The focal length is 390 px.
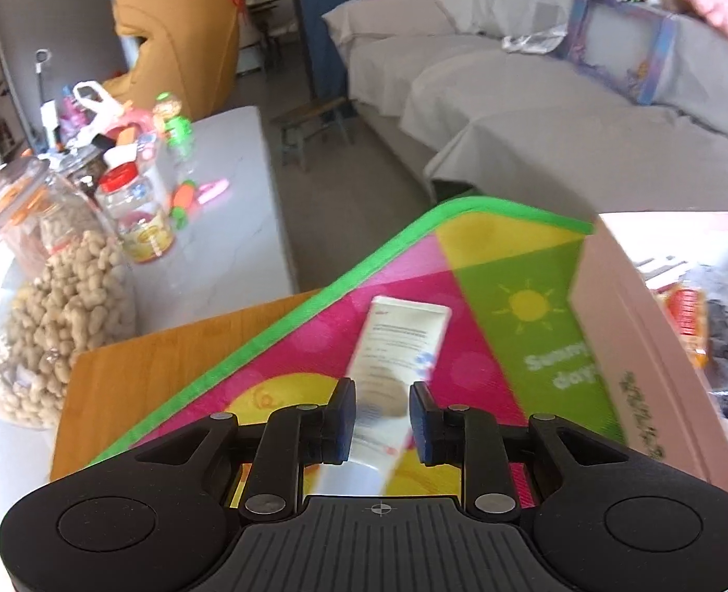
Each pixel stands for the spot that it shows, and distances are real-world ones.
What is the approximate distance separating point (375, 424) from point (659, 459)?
5.36 inches

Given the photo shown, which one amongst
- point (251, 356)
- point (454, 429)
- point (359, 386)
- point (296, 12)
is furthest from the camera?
point (296, 12)

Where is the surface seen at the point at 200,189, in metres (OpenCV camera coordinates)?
(-0.312, -0.202, 0.678)

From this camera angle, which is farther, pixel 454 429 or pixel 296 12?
pixel 296 12

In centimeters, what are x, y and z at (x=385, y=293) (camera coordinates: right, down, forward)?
(1.3, -0.2, 24.5)

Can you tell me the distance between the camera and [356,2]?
1.424m

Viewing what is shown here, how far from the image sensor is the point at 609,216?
0.571 feet

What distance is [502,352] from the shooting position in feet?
0.681

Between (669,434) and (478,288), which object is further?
(478,288)

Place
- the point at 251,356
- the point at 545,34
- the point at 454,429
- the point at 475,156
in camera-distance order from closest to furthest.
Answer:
the point at 454,429, the point at 251,356, the point at 475,156, the point at 545,34

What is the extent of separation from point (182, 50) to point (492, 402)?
1.767m

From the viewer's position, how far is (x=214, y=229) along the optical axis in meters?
0.582

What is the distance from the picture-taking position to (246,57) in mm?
3052

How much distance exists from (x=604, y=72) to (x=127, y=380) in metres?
1.270

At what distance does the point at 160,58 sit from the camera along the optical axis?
1254 mm

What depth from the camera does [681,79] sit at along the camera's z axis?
64.0 cm

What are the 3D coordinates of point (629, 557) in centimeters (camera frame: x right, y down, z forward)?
(3.9, 3.9, 3.8)

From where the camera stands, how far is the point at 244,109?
105.1 centimetres

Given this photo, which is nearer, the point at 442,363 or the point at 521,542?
the point at 521,542

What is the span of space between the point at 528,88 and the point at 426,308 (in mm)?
844

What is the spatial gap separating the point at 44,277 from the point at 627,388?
487 mm

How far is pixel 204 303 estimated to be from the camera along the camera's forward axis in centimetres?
46.6

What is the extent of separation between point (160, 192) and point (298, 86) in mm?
2356
